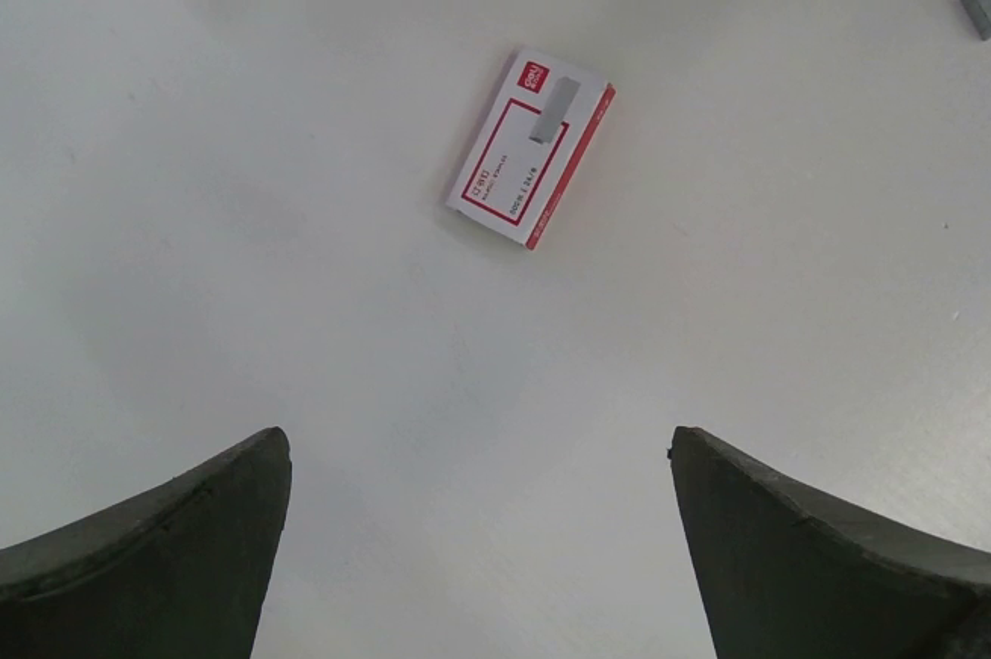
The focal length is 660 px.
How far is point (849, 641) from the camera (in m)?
0.08
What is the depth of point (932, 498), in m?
0.23
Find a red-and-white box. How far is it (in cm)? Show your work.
Pixel: (552, 99)
Opposite edges: (488, 227), (570, 64)
Apparent size = sqrt((570 - 488)^2 + (227 - 64)^2) = 182 px
Actual size ≈ 6.9 cm
Depth = focal length * actual size / apparent size = 660 * 6.9 / 182 = 25.0 cm
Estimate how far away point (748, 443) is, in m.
0.24
